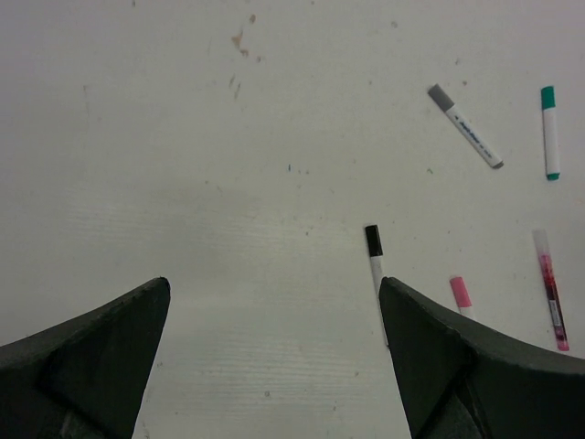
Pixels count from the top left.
fingertips—the white pen at pixel column 440, row 96 distance?
My estimate: 34.2 cm.
Is the small black cap at pixel column 375, row 246 on the left or right of the gripper as seen in the photo?
Confirmed: right.
tcp to the small black cap at pixel column 375, row 246 along the approach axis, how far
The small black cap at pixel column 375, row 246 is 13.6 cm ahead.
